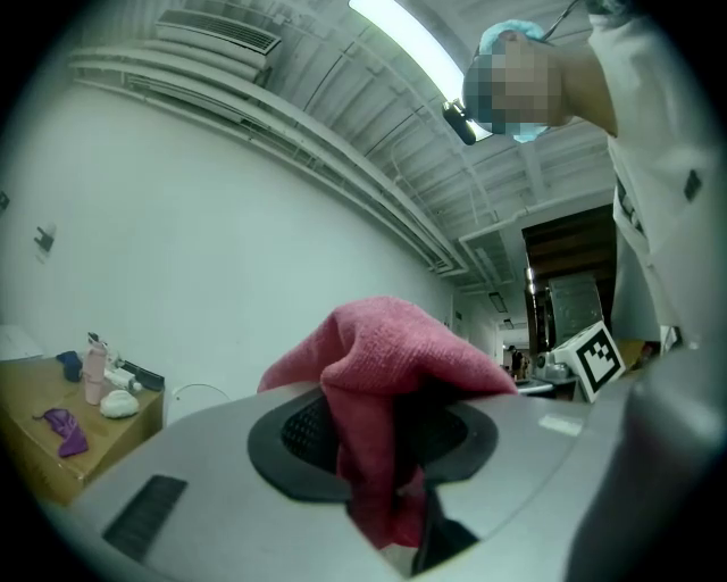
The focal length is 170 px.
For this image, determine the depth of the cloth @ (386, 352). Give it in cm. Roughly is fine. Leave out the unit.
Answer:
7
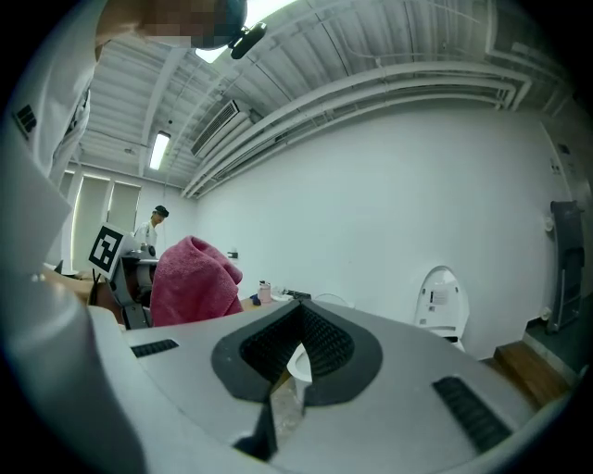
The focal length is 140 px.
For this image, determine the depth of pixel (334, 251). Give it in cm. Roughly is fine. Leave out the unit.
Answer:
125
